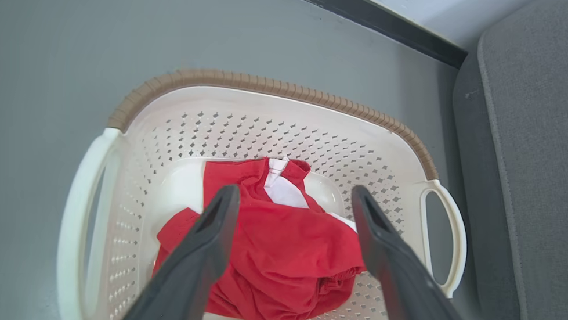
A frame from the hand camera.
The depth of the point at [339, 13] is 0.496 meters.
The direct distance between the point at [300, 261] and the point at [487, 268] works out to 0.330 meters.
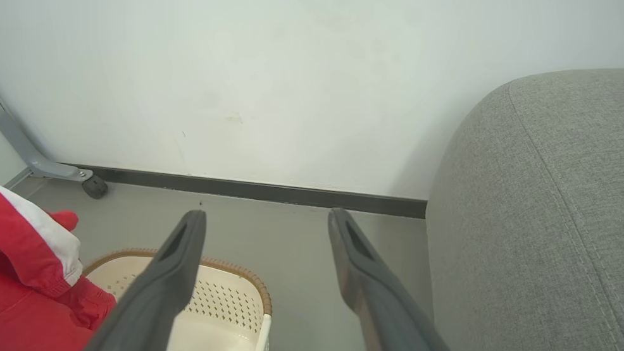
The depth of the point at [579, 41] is 0.408 meters.
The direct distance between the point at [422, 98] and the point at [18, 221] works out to 0.514 meters.
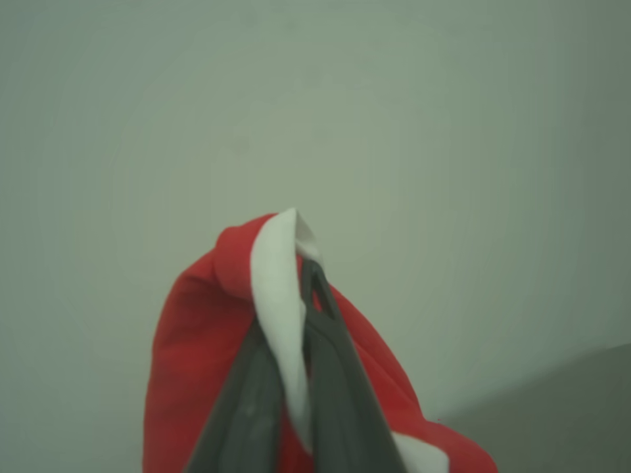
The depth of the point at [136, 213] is 0.353 meters.
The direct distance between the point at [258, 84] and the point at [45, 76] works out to 0.213 meters.
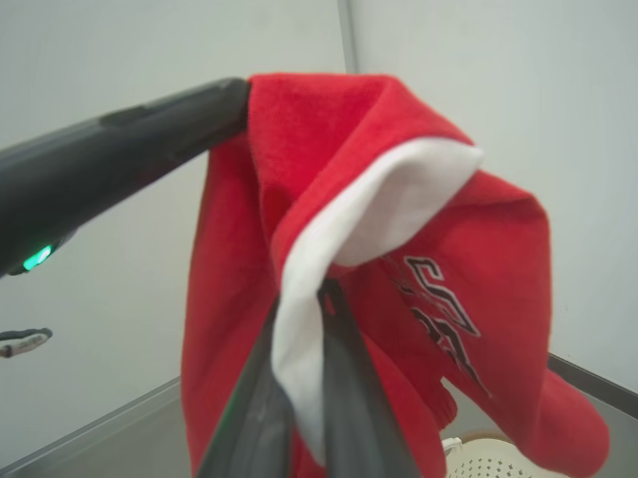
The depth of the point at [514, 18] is 0.505 meters.
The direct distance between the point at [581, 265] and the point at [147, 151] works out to 0.668 meters.
